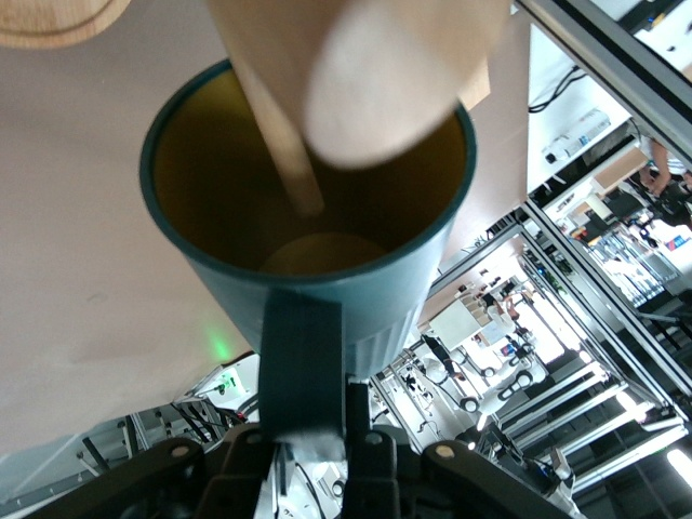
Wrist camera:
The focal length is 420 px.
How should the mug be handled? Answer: Grip it firmly by its handle and keep it steady so that nothing inside tips out.
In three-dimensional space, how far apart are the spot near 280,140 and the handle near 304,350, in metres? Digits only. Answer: 0.061
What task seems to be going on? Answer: The gripper seems to be holding or moving a mug that has a wooden utensil in it.
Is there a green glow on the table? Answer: Yes, a small green glow shows on the table surface.
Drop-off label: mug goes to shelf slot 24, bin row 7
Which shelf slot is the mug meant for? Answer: Slot 24
